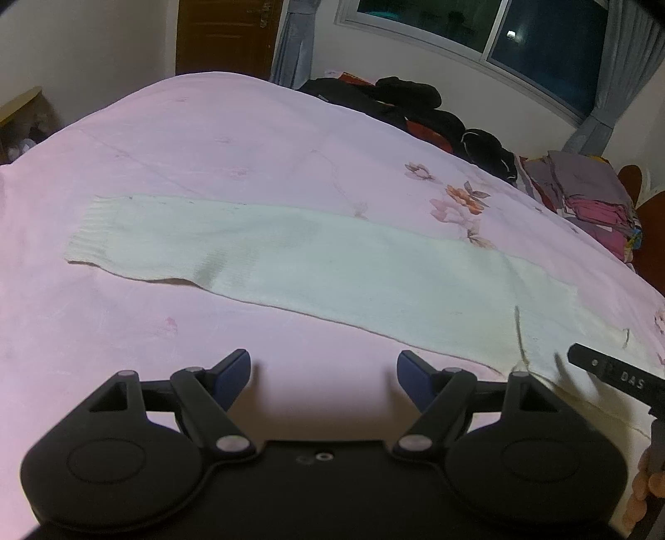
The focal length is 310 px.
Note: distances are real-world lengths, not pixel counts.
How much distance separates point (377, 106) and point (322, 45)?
0.941 m

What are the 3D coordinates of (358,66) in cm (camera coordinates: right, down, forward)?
(18.8, -127.0, 149.4)

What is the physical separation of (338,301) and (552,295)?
26.3cm

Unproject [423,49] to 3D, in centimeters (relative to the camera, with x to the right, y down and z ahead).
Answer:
(55.6, -132.5, 132.6)

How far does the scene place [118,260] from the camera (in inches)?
7.57

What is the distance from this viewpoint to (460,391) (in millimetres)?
87

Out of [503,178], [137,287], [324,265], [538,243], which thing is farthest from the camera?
[503,178]

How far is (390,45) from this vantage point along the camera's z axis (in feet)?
4.469

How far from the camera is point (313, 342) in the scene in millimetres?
195

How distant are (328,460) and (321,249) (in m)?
0.202

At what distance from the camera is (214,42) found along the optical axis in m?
1.529

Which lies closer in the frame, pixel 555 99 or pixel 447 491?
pixel 447 491

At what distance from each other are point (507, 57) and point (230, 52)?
173.5cm

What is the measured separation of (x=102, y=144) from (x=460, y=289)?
1.393ft

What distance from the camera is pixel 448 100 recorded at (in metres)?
1.483

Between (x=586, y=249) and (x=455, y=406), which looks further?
(x=586, y=249)

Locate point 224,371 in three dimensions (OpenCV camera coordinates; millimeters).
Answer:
(-41, 36, 116)

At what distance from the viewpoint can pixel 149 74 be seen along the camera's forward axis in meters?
1.629

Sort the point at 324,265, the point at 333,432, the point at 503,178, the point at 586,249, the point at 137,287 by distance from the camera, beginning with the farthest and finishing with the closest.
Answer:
the point at 503,178 > the point at 586,249 > the point at 324,265 > the point at 137,287 > the point at 333,432

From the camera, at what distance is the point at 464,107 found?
4.842ft

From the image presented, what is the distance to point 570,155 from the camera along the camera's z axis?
1219 mm

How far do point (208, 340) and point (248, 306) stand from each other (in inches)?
1.43

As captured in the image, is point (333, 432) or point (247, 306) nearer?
point (333, 432)
